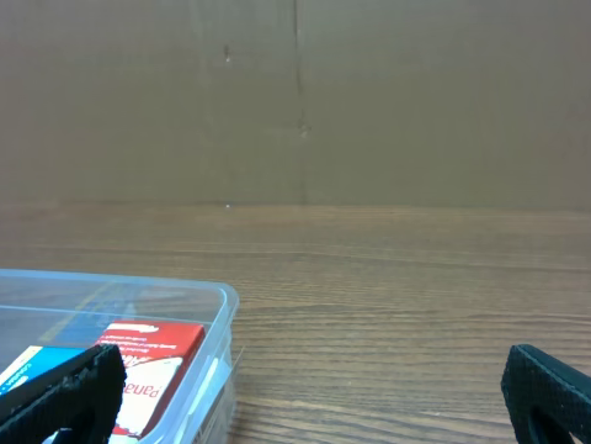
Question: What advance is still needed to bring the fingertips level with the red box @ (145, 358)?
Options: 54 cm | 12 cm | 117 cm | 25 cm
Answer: 12 cm

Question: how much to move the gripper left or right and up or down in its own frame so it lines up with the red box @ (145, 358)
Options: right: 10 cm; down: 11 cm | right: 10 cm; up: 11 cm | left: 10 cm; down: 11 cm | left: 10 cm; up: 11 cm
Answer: left: 10 cm; down: 11 cm

